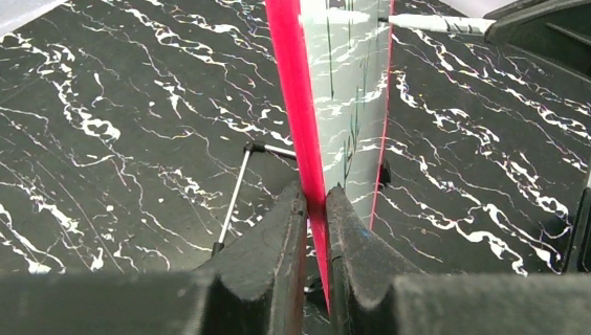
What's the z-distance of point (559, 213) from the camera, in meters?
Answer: 0.563 meters
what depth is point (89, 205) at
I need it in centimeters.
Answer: 46.2 centimeters
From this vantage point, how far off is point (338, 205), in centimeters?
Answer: 11.9 centimeters
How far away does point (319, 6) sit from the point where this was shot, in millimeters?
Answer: 102 millimeters
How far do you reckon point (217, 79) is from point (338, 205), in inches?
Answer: 19.0 inches
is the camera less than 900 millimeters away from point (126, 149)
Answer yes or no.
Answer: yes
